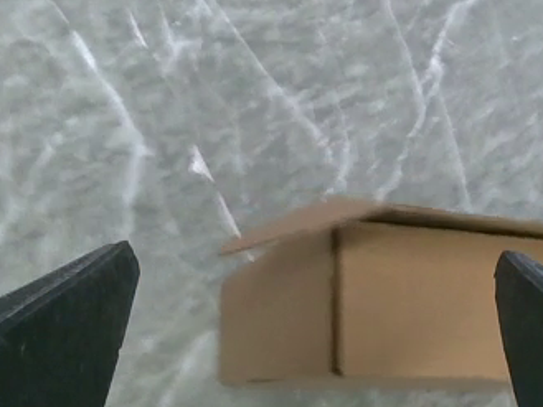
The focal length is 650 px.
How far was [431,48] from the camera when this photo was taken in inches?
21.56

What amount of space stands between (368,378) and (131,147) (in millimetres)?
257

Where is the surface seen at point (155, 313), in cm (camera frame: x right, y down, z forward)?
(-6.9, 6.7, 40.4)

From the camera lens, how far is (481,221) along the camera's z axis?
255mm

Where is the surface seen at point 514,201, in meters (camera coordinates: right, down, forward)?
(0.201, -0.001, 0.518)

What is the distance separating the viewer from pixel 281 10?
1.680ft

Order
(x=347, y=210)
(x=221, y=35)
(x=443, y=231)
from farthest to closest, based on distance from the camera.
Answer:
(x=221, y=35), (x=443, y=231), (x=347, y=210)

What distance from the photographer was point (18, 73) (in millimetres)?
430

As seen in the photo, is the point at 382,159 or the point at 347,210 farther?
the point at 382,159

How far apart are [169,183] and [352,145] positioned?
0.467 ft

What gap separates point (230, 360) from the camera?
0.384 meters

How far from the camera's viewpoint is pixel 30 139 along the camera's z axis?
41.8 centimetres

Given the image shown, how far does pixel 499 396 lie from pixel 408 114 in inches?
8.91

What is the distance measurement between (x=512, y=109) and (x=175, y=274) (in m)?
0.331

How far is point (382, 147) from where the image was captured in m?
0.496

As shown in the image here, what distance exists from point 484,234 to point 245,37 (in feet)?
0.940

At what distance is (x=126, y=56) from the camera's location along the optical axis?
457 mm

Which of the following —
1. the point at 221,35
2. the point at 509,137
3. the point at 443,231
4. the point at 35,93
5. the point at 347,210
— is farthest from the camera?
the point at 509,137

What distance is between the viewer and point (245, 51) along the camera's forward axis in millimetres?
488

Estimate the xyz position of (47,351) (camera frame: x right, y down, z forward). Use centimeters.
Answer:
(-3.7, 2.5, 11.1)

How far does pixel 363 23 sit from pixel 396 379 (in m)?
0.365

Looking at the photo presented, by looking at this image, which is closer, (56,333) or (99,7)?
(56,333)

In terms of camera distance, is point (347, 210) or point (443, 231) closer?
point (347, 210)
